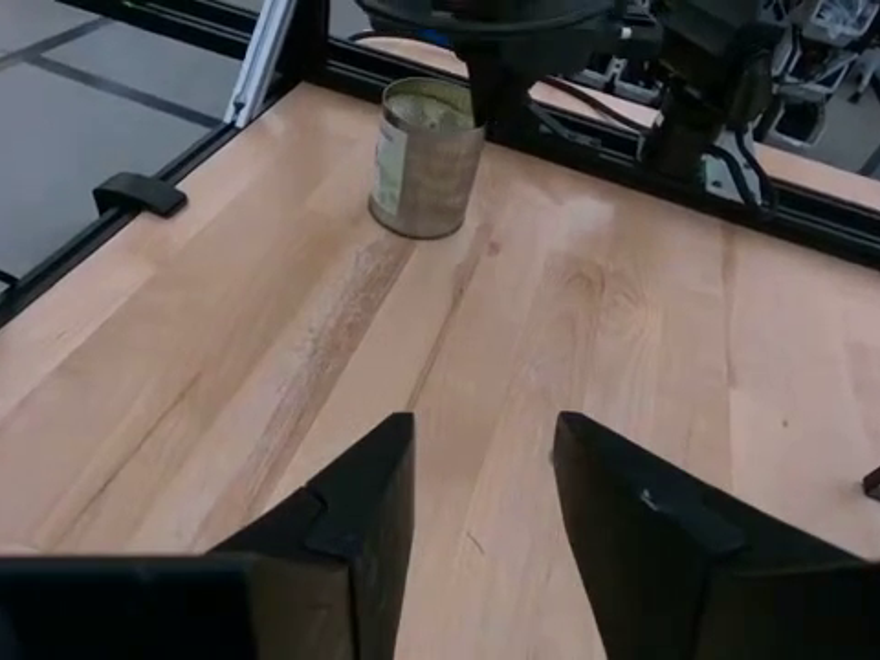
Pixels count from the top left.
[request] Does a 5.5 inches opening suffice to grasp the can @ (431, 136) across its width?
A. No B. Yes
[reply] B. Yes
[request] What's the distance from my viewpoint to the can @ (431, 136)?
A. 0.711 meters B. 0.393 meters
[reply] B. 0.393 meters
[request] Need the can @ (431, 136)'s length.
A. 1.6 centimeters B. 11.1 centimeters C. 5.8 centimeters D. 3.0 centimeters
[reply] B. 11.1 centimeters
